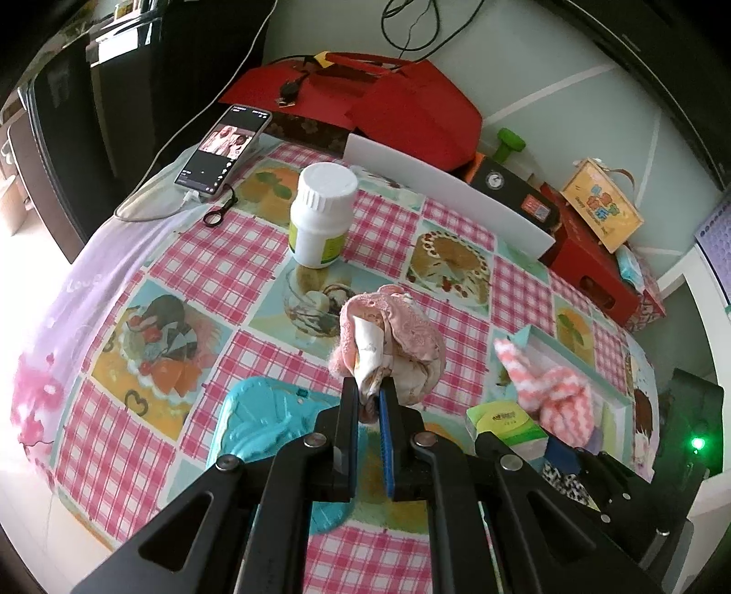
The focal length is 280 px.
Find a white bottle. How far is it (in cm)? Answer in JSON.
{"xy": [322, 214], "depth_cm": 22.1}
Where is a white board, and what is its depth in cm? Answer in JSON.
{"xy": [448, 201], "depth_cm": 43.0}
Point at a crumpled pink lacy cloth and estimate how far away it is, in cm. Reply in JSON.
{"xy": [402, 347], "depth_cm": 11.5}
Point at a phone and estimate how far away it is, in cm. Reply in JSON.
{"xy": [224, 151], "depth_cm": 29.9}
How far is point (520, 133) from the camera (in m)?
0.513
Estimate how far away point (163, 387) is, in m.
0.189
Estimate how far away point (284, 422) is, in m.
0.133
